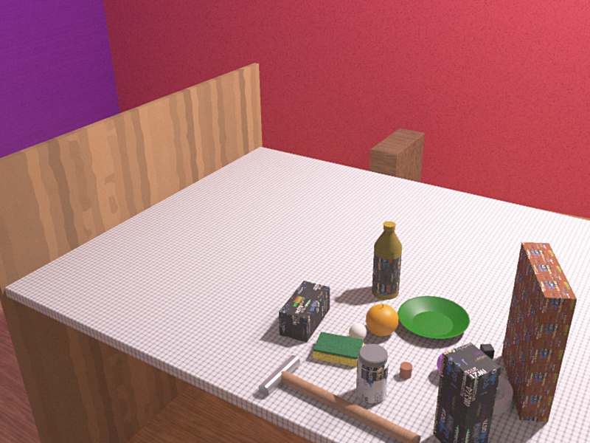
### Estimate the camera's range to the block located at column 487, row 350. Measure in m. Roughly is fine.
1.4

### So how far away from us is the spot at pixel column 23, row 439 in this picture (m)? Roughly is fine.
2.2

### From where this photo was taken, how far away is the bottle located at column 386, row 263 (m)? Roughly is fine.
1.5

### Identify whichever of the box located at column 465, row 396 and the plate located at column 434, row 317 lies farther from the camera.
plate

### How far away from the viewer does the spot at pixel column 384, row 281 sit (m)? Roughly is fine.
1.5

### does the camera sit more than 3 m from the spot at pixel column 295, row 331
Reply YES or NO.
NO

